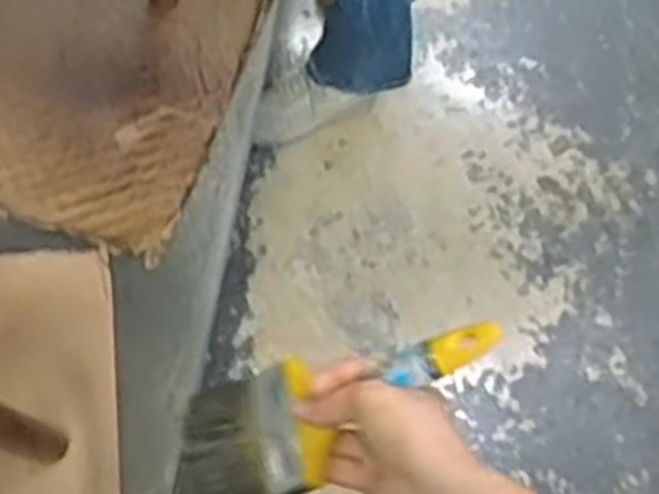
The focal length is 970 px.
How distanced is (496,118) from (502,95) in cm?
4.7

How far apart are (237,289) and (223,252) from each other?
41.1cm

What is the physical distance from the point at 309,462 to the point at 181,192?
575 mm

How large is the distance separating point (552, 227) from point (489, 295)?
0.561 ft

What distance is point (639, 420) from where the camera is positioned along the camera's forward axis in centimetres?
153.9

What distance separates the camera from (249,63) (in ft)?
3.977

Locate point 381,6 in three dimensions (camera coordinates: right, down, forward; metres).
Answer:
(0.072, -0.336, 1.367)

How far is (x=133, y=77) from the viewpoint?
1.189 metres

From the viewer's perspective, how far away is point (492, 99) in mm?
1741

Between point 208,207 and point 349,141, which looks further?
point 349,141

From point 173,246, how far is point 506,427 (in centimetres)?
65.6

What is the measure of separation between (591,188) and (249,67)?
0.722 meters

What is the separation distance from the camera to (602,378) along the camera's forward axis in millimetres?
1556

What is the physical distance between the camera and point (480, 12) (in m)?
1.802

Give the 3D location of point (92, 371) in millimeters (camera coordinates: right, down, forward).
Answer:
(-259, 136, 1046)

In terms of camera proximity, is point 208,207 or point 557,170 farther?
point 557,170

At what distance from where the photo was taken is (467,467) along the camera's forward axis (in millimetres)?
548

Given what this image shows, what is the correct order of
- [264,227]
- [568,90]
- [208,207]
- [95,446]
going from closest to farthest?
[95,446]
[208,207]
[264,227]
[568,90]

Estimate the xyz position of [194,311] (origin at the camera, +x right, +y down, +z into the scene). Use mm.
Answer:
(-155, 74, 1107)

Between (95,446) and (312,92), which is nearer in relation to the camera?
(95,446)

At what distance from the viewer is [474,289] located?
5.144 ft

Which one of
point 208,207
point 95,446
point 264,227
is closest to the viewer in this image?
point 95,446

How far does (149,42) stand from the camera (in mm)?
1206
